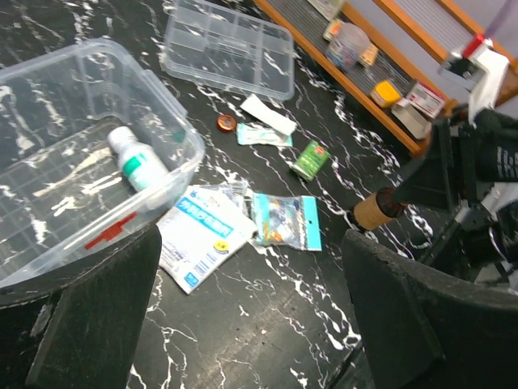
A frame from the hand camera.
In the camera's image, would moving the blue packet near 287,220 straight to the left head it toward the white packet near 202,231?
yes
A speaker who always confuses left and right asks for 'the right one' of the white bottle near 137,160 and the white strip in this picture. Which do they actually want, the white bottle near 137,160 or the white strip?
the white bottle
